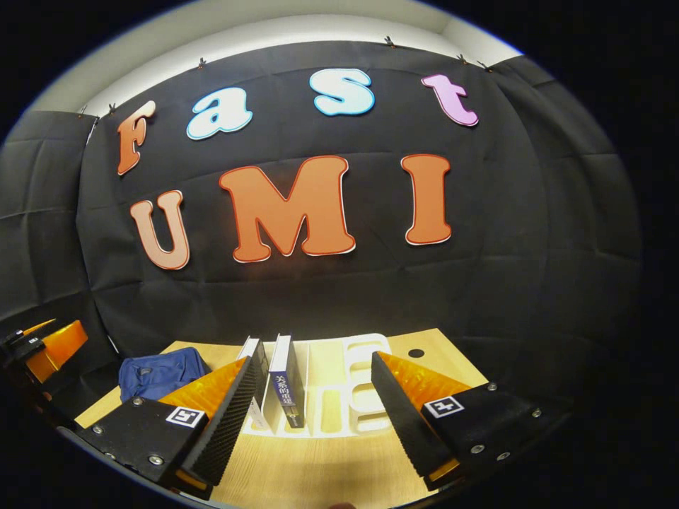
how far apart pixel (440, 404) and pixel (216, 382)
I need it in inches.
4.3 in
Relative to the camera, is pixel (217, 411) farther off than pixel (216, 382)?
no
Judge whether pixel (400, 381) lies more than 4.9 in away from the camera.
no
i need the depth for pixel (440, 404)
I need it in inches.
I'd say 2.6 in.
